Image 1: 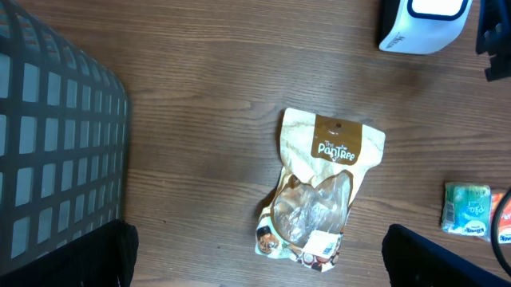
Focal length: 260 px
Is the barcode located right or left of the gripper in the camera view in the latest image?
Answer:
right
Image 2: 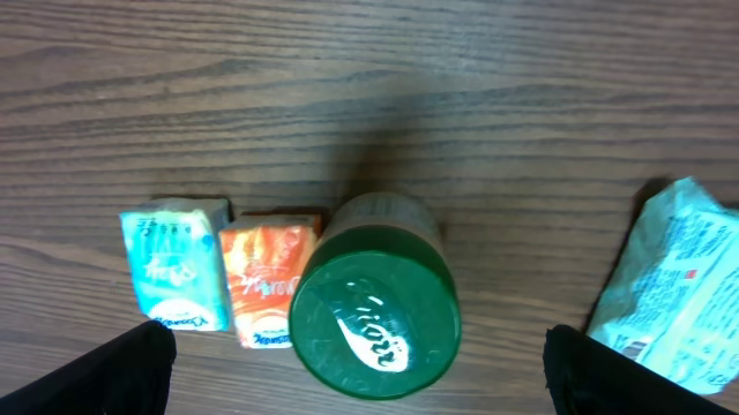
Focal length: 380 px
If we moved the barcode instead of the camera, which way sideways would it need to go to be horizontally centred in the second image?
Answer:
left
